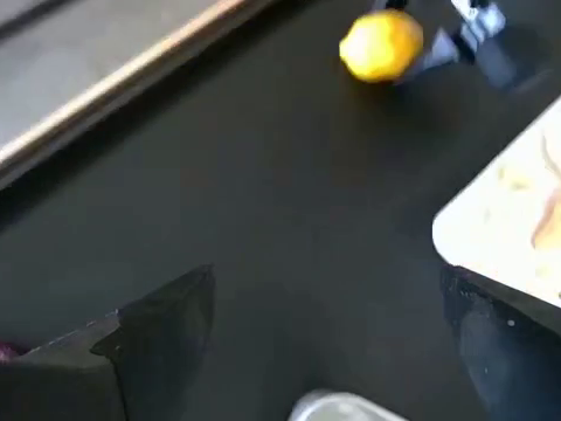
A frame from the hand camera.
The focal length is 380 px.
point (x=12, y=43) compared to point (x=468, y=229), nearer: Point (x=468, y=229)
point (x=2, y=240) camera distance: 28.9 centimeters
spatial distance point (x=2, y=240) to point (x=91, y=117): 11.4 centimeters
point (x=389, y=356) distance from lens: 27.0 centimeters
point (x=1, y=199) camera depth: 29.4 centimeters
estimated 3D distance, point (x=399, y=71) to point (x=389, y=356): 23.2 centimeters
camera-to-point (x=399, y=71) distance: 32.2 centimeters
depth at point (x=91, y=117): 30.5 centimeters
